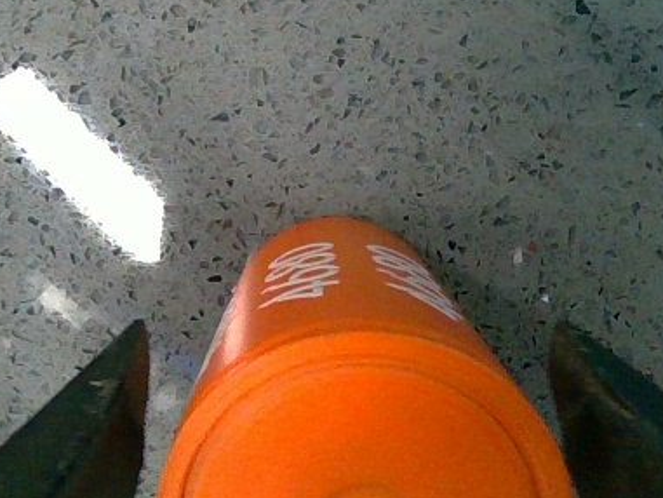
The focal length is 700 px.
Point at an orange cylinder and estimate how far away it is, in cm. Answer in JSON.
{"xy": [366, 455], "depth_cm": 7.1}
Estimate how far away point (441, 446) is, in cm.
7.1
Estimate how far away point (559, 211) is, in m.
0.15
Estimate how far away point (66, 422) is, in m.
0.07
